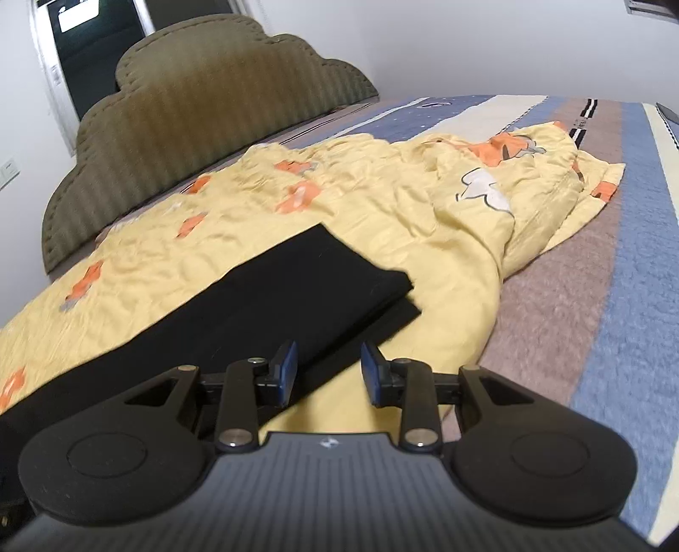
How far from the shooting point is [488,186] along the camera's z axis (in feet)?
0.92

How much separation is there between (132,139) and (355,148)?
1163 millimetres

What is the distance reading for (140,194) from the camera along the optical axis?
4.034ft

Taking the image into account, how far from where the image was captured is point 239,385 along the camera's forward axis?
0.08m

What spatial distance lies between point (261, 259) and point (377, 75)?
206.9 centimetres

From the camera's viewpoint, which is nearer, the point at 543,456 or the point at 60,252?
the point at 543,456

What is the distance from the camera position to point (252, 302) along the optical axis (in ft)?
0.81

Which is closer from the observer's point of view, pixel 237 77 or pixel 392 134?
pixel 392 134

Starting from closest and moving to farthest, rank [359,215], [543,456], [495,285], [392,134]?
[543,456]
[495,285]
[359,215]
[392,134]

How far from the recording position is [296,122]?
162.0cm

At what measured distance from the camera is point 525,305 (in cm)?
21.2

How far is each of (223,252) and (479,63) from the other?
1.68m

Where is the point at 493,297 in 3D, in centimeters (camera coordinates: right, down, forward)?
(11.3, 1.6, 20.2)

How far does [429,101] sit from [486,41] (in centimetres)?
57.7

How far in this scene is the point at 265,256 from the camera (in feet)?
0.96

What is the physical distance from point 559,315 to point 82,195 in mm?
1588

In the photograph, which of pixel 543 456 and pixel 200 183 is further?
pixel 200 183

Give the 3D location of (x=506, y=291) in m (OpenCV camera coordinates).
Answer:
(0.141, 0.014, 0.230)

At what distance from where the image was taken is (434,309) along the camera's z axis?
0.20 m

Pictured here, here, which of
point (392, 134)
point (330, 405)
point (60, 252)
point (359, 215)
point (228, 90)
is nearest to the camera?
point (330, 405)

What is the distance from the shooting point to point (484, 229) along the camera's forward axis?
234 mm

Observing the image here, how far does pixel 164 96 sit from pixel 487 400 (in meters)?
1.60

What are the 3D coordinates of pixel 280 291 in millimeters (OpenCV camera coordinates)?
(-41, 14, 248)
